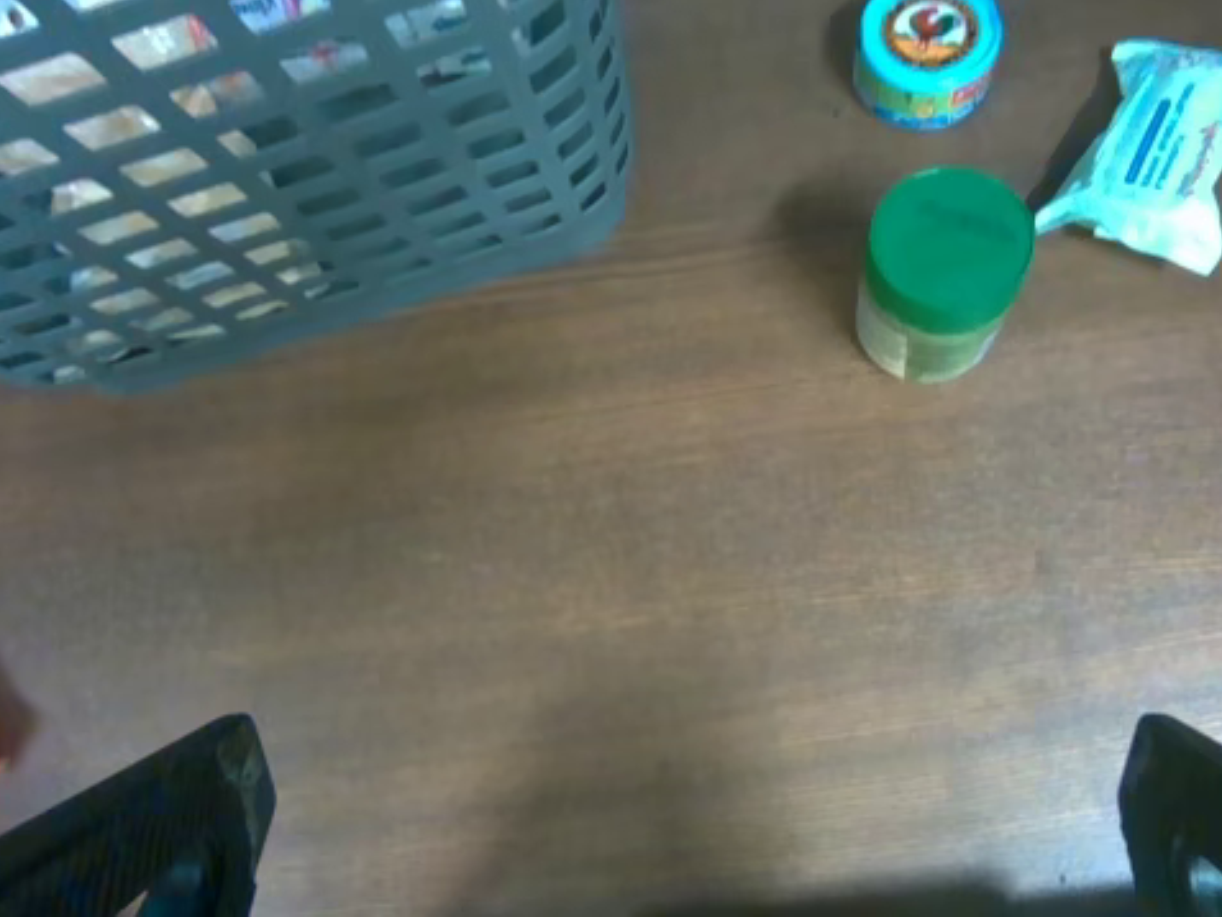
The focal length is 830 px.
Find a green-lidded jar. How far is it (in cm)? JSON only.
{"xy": [949, 247], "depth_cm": 33.5}
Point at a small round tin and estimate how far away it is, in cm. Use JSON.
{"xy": [931, 34], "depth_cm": 42.5}
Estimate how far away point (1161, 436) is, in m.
0.386
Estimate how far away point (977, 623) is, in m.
0.372
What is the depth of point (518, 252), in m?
0.433
